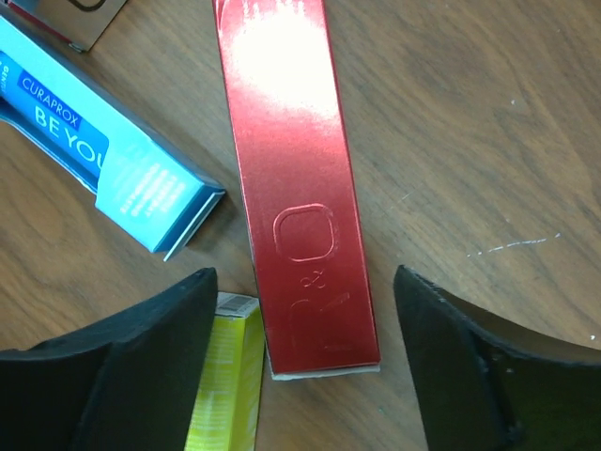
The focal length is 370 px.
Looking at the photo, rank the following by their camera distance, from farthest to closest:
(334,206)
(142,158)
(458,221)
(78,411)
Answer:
1. (458,221)
2. (142,158)
3. (334,206)
4. (78,411)

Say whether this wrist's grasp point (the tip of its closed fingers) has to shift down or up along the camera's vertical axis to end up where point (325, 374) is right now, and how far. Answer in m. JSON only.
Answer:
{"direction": "down", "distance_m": 0.034}

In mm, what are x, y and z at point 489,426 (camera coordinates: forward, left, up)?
(71, -36, -38)

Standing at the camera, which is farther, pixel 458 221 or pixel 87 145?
pixel 458 221

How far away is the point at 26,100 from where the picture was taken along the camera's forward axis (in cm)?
15.6

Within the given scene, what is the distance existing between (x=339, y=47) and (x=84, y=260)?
16.5 cm

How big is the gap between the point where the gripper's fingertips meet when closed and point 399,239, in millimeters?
56

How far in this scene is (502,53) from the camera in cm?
17.2

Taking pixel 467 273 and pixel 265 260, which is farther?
pixel 467 273

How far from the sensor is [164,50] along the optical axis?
17.9 cm

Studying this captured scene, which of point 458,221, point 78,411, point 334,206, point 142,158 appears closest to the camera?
point 78,411

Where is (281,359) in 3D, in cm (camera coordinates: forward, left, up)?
(13.3, 1.0, -4.6)

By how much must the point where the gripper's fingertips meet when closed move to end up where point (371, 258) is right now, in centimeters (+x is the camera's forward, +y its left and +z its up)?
(3.0, -3.2, 0.5)

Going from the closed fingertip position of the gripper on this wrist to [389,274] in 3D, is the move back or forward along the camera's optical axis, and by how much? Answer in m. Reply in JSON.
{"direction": "forward", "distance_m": 0.030}

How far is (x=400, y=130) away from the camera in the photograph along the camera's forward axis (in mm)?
176

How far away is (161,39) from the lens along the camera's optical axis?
17.9 cm

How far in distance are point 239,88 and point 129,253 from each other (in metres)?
0.106

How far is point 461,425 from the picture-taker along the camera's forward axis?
0.277ft

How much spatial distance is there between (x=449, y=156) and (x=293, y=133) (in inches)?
3.40

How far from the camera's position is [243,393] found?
0.497 feet

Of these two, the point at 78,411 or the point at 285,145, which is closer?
the point at 78,411

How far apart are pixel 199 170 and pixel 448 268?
0.126m

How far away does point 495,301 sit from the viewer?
0.583ft

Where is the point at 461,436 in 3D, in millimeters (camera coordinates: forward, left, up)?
(85, -36, -48)

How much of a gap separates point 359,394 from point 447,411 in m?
0.097

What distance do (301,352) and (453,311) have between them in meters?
0.059

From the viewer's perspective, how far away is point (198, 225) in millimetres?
171
